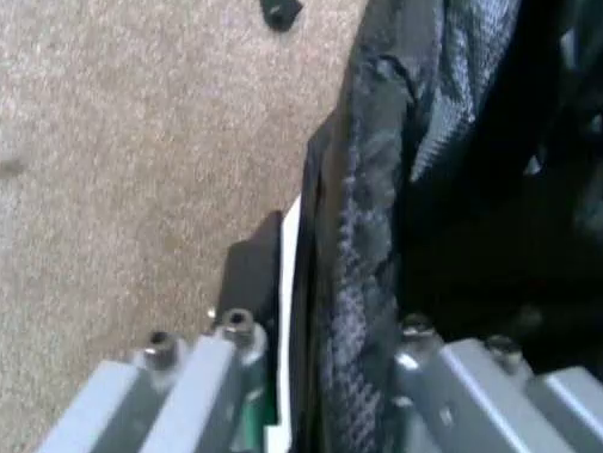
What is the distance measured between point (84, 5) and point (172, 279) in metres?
0.194

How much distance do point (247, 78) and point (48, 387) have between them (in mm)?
258

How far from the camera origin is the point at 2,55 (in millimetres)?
291

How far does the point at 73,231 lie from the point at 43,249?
2.3cm

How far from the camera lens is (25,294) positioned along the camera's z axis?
26.7 cm

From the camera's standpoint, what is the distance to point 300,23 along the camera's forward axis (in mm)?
410

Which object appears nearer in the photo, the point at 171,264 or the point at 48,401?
the point at 48,401

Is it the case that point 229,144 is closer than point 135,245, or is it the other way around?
point 135,245

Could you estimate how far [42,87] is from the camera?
0.979 ft

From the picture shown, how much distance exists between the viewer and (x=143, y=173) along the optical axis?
12.51 inches

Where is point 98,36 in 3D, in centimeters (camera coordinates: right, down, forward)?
(-17.5, -12.3, 32.4)

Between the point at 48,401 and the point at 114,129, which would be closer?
the point at 48,401

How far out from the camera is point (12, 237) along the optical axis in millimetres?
270

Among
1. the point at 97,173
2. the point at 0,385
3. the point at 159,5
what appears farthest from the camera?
the point at 159,5

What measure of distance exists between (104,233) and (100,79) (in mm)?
101

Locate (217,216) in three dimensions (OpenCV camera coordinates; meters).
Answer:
(-0.073, -0.006, 0.336)

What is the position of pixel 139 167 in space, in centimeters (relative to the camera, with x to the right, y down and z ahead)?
(-13.6, -3.7, 31.7)

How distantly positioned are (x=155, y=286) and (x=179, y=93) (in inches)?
5.19

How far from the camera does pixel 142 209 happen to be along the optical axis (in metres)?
0.311

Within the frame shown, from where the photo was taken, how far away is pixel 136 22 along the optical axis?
340 millimetres

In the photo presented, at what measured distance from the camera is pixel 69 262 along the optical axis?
0.283m

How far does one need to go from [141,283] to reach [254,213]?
0.108 meters

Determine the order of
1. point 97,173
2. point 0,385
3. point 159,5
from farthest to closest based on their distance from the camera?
point 159,5 → point 97,173 → point 0,385
